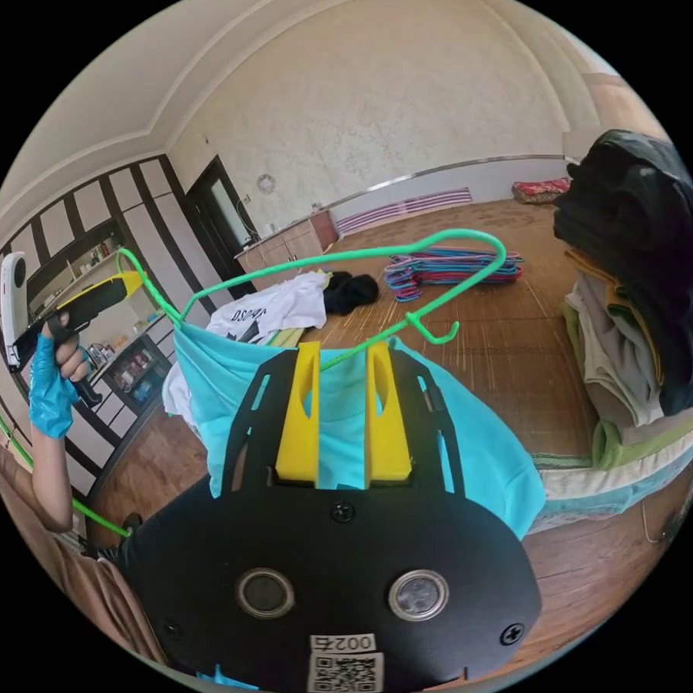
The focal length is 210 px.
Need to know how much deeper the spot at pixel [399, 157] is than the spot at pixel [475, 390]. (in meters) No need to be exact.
1.3 m

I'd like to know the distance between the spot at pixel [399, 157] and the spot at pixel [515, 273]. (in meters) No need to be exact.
2.0 m

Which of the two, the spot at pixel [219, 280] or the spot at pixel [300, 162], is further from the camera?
the spot at pixel [219, 280]

